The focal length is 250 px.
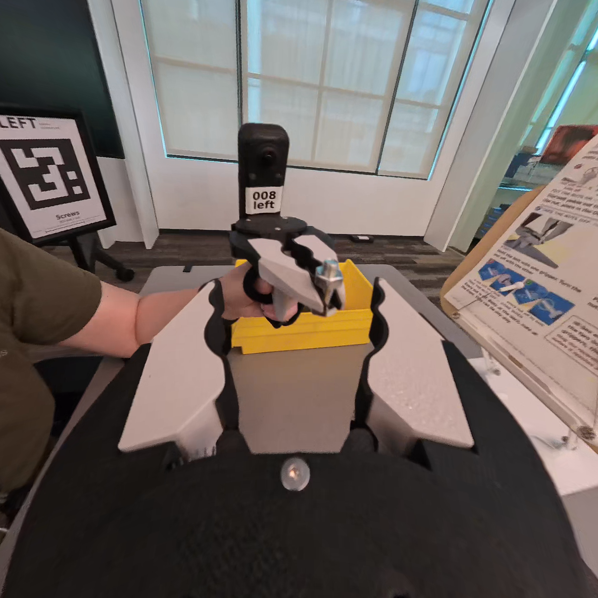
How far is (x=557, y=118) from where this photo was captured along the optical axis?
121.51 inches

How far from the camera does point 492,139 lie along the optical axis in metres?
2.55

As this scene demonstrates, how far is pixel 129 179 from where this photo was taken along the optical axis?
6.824ft

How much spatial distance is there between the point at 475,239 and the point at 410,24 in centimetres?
256.7

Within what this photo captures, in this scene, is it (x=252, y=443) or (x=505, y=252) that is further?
(x=505, y=252)

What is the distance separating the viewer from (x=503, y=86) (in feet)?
7.95

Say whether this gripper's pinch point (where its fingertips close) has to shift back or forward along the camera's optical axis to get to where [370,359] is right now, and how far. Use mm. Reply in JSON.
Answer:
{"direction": "back", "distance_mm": 72}

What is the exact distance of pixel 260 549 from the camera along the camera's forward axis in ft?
0.14

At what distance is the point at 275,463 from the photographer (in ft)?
0.17

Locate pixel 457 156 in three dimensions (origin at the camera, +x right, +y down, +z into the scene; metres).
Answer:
(1.859, -1.666, 2.933)

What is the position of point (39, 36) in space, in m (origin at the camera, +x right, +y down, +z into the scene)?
(-0.914, -0.924, 0.883)

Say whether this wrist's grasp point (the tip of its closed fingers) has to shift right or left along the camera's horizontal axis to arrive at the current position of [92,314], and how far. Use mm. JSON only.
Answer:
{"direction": "left", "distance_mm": 281}

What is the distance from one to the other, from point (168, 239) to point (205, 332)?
291.8 cm

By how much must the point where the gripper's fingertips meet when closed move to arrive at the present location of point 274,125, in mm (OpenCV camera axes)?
(-21, -142, 71)

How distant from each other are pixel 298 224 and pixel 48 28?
138.7 centimetres

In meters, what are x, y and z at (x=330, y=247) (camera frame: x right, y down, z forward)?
(0.027, -0.043, 0.212)

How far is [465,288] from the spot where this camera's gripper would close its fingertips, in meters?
0.38

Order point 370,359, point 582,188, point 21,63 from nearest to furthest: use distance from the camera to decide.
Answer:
point 370,359 → point 582,188 → point 21,63

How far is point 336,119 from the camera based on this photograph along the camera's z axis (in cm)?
256.9

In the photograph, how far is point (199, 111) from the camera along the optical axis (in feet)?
7.50

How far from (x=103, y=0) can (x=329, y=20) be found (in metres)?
1.70

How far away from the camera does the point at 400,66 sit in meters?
2.45

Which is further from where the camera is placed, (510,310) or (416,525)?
(510,310)

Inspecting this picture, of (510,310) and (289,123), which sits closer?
(510,310)

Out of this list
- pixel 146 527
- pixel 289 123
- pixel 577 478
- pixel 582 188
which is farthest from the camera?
pixel 289 123

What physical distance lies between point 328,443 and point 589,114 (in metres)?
5.21

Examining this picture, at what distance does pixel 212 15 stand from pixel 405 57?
1767 millimetres
